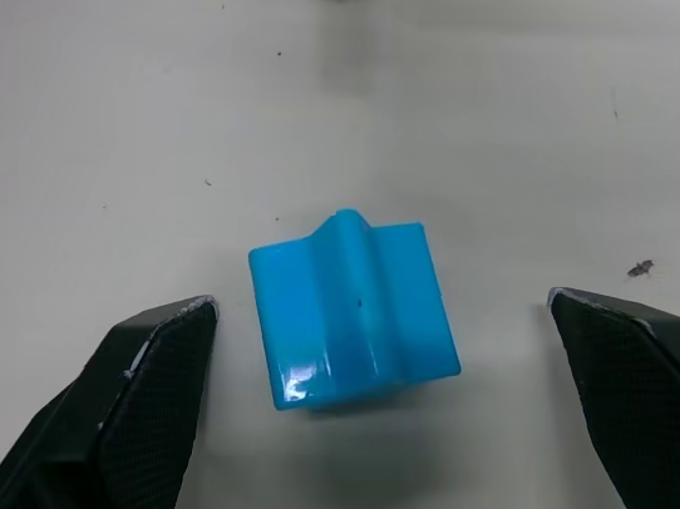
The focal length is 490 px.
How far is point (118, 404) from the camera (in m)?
0.062
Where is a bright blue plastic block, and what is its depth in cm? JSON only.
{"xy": [349, 300], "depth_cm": 7.9}
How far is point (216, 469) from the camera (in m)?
0.090
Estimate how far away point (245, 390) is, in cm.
9.6
